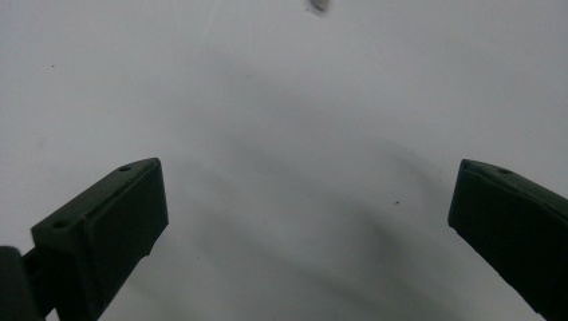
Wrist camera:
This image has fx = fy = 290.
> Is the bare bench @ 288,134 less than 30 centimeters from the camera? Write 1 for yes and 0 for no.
1
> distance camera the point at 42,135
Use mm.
approx. 117 millimeters
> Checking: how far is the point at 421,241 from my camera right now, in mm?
approx. 114 millimeters
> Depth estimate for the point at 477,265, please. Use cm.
approx. 11.2 centimeters
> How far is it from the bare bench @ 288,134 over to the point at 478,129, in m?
approx. 0.086 meters
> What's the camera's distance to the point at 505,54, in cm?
approx. 14.3 centimeters
